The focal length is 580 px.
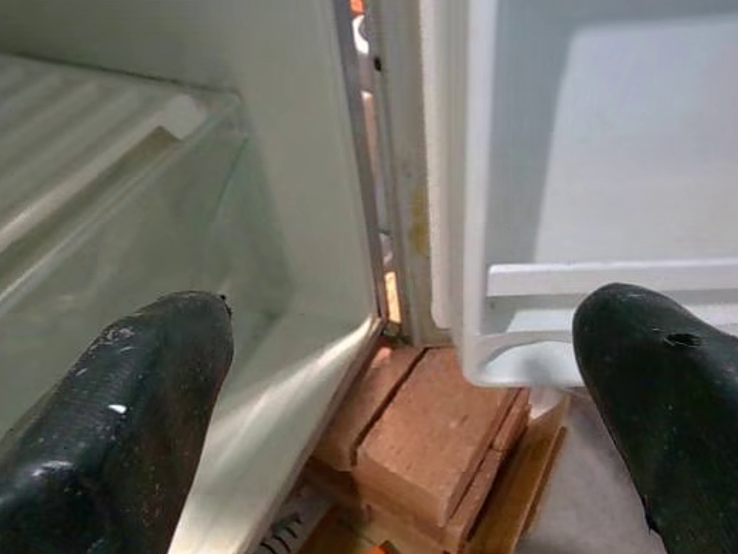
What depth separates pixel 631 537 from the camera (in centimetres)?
63.9

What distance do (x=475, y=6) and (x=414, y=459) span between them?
1.268 ft

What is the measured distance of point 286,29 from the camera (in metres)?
0.360

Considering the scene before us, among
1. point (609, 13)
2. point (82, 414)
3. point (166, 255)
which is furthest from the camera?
point (166, 255)

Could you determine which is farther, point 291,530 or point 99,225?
point 291,530

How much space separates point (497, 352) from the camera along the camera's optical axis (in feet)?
1.414

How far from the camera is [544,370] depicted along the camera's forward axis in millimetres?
433

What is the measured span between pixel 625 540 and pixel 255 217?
1.786 feet

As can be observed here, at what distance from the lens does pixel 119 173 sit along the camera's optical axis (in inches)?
13.38

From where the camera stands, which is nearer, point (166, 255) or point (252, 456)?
point (166, 255)

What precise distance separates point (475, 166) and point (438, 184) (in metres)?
0.071

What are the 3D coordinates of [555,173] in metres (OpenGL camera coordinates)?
(0.130, 0.072, -0.397)

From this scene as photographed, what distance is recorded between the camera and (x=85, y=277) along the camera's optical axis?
33.4 centimetres

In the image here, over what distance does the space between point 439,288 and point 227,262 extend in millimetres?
169

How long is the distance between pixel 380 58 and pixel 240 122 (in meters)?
0.124

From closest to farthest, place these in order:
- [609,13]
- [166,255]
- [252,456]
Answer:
1. [609,13]
2. [166,255]
3. [252,456]

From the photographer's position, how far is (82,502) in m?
0.057

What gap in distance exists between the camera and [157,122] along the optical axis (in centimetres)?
35.3

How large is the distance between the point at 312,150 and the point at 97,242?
0.165 m

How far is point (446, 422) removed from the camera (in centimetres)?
52.9

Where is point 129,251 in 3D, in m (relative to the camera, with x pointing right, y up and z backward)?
(-0.149, 0.016, -0.359)

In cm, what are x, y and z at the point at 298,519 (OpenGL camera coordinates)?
(-8.2, -28.2, -66.1)

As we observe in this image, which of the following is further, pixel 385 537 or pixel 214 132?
pixel 385 537
